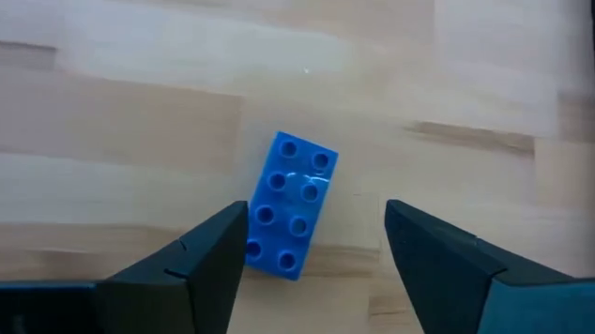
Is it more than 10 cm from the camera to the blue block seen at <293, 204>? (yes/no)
Yes

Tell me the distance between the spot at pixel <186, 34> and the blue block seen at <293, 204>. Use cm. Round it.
11 cm

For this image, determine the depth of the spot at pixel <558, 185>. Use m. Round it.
0.19 m

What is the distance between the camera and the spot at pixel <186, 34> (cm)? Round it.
17 cm

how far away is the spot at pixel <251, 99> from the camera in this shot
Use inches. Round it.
7 in

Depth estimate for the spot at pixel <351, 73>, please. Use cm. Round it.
18 cm

